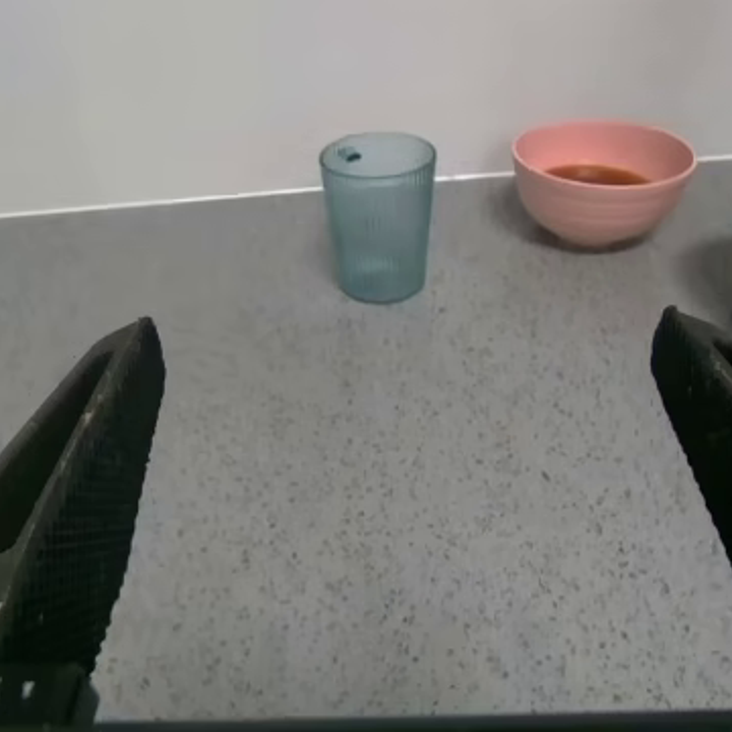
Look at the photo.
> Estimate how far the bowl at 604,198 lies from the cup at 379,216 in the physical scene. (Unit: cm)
17.8 centimeters
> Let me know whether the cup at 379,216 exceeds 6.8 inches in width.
no
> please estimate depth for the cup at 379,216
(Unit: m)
0.461 meters
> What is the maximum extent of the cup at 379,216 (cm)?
13.1 centimeters
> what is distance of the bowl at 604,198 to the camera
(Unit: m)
0.497 meters
